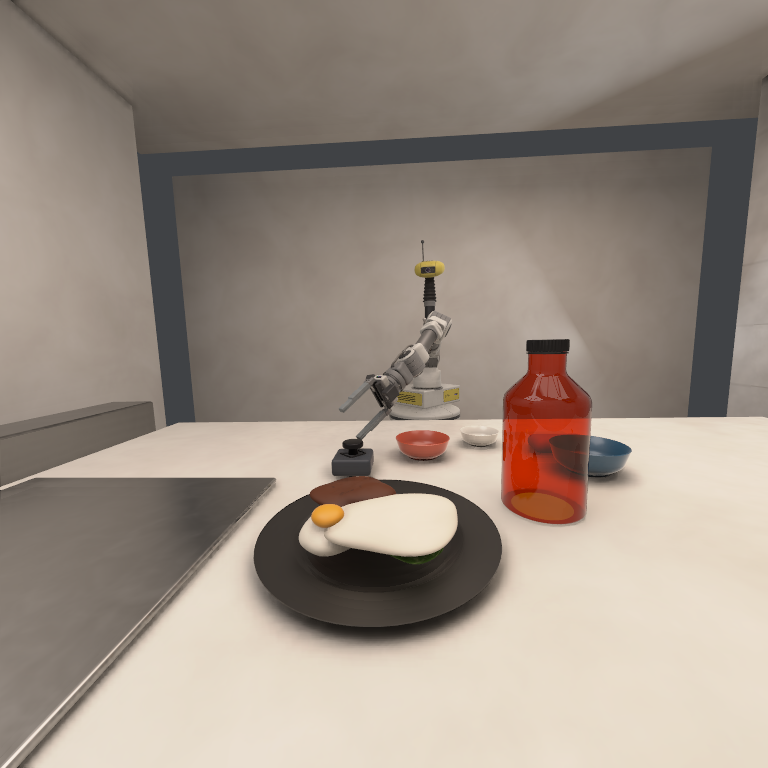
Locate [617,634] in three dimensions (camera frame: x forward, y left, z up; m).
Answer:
(0.340, -0.239, -0.256)

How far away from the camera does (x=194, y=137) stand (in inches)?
75.32

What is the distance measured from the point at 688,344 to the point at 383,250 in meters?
2.200

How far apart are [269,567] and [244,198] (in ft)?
8.478

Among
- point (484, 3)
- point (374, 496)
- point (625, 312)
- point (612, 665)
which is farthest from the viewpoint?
point (625, 312)

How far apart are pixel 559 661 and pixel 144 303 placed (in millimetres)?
2089

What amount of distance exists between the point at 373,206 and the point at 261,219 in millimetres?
795

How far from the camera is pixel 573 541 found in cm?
49.8

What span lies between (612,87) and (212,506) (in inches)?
94.26

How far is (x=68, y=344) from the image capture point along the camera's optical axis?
4.329 feet

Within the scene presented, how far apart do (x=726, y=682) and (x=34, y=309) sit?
1880 mm

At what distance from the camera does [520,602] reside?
385 mm

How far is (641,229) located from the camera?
87.28 inches

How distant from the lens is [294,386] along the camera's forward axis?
248.4 cm

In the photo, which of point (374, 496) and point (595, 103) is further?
point (595, 103)

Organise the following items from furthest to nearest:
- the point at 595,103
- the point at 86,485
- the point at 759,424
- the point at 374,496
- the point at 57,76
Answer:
1. the point at 595,103
2. the point at 57,76
3. the point at 759,424
4. the point at 86,485
5. the point at 374,496

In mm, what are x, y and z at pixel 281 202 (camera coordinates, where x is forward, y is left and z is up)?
(2324, 715, 1266)

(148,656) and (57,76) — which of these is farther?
(57,76)

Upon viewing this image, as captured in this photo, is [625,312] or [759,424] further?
[625,312]

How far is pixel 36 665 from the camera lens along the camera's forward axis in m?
0.308

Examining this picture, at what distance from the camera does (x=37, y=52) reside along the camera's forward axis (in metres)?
1.224

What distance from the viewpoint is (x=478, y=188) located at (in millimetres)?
2241

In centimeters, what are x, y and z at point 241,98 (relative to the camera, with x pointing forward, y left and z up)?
(162.0, 69.3, 138.9)
